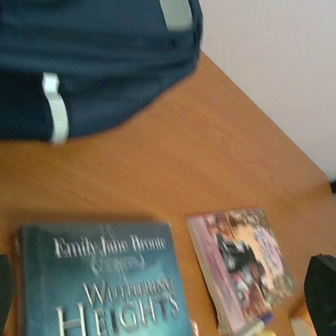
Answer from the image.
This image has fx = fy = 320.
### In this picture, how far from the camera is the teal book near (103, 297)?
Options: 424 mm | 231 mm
231 mm

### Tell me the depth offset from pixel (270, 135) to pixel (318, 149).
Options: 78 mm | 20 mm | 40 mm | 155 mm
155 mm

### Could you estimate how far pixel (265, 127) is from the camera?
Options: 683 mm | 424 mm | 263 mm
683 mm

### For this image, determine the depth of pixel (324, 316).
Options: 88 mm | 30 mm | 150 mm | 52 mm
88 mm

